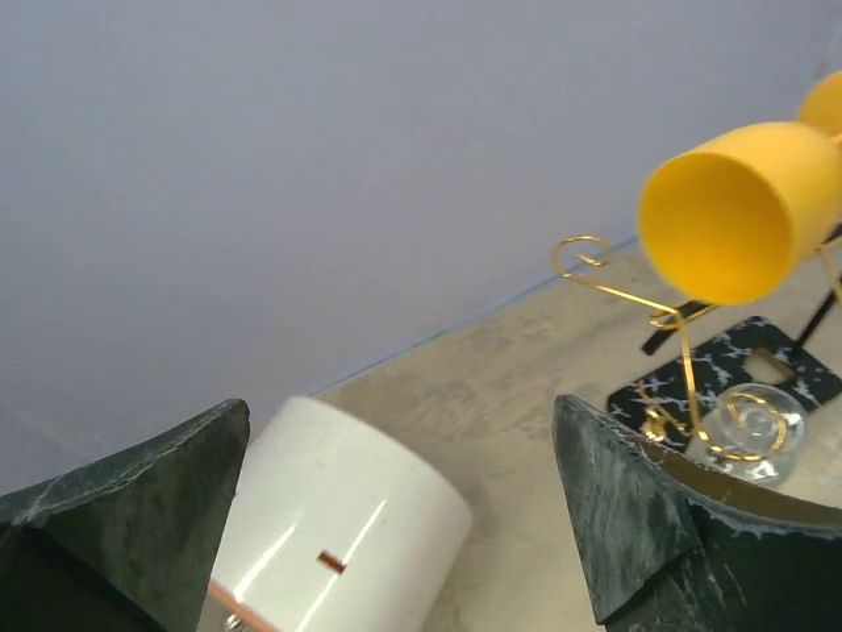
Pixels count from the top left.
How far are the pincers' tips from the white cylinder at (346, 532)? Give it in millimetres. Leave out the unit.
298
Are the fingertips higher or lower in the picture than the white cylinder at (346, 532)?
higher
